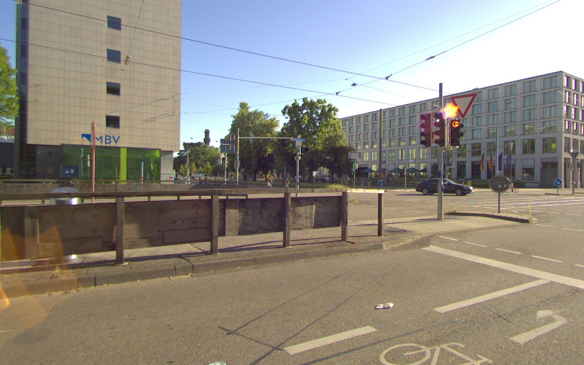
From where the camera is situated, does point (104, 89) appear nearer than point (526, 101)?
Yes

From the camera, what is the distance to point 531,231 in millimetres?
9319

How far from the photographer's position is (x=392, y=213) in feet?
43.3

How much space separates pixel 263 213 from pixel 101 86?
35509 mm

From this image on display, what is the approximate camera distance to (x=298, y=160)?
71512mm

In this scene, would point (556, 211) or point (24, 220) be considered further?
point (556, 211)

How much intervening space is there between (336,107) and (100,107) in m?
43.9

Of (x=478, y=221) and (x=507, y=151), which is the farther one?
(x=507, y=151)

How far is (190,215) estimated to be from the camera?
5606 mm

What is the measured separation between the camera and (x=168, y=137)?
1503 inches

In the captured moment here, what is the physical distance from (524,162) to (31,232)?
89.9 m

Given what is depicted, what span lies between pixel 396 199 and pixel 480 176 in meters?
66.8

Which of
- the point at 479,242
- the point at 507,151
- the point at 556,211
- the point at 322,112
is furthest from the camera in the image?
the point at 507,151

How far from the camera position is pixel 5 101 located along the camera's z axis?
28.6m

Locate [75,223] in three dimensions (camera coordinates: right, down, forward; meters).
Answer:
(-3.02, 0.55, 4.73)

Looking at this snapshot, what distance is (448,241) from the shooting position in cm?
792

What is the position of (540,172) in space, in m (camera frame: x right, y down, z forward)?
(52.18, -2.15, 73.31)

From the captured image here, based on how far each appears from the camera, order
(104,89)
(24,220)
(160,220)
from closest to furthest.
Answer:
(24,220)
(160,220)
(104,89)

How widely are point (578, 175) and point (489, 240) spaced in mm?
90525

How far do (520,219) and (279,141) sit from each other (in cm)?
6070

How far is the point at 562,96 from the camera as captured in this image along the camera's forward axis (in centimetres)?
7202

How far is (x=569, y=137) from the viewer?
241 feet

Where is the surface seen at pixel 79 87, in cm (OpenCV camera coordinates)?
(-2123, -913, 3356)
